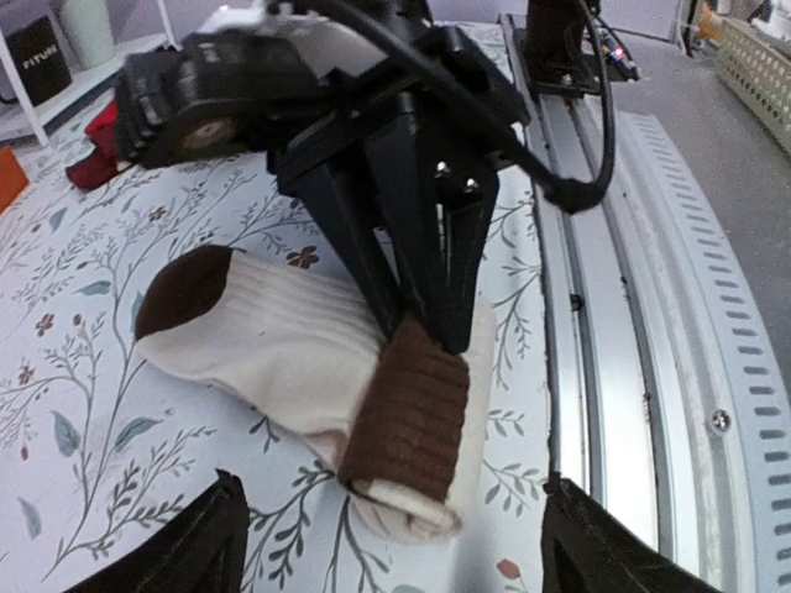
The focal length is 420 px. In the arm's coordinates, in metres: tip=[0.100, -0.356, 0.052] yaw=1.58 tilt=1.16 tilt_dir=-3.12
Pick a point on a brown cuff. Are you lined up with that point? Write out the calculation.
Brown cuff: pixel (410, 414)
Spot straight below the gripper: (395, 513)
Error right in the image ≈ 0.004 m
Error up in the image ≈ 0.029 m
Image right, in the arm's axes = (cos(yaw), sin(yaw)) = (cos(1.58), sin(1.58)) = (-0.009, 1.000)
Image up, in the arm's axes = (-sin(yaw), cos(yaw)) = (-1.000, -0.009)
Move = error right * image right + error up * image up = 0.004 * (-0.009, 1.000) + 0.029 * (-1.000, -0.009) = (-0.029, 0.004) m
Target = tip + move = (0.100, -0.356) + (-0.029, 0.004) = (0.071, -0.352) m
Length of the move = sqrt((-0.029)^2 + 0.004^2) = 0.029 m
Lined up (within 0.02 m)? 0.029 >= 0.02, so no
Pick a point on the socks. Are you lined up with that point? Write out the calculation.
Socks: pixel (297, 346)
Spot straight below the gripper: (395, 513)
Error right in the image ≈ -0.037 m
Error up in the image ≈ 0.064 m
Image right, in the arm's axes = (cos(yaw), sin(yaw)) = (cos(1.58), sin(1.58)) = (-0.009, 1.000)
Image up, in the arm's axes = (-sin(yaw), cos(yaw)) = (-1.000, -0.009)
Move = error right * image right + error up * image up = -0.037 * (-0.009, 1.000) + 0.064 * (-1.000, -0.009) = (-0.064, -0.038) m
Target = tip + move = (0.100, -0.356) + (-0.064, -0.038) = (0.036, -0.394) m
Length of the move = sqrt((-0.064)^2 + (-0.038)^2) = 0.074 m
Lined up (within 0.02 m)? 0.074 >= 0.02, so no
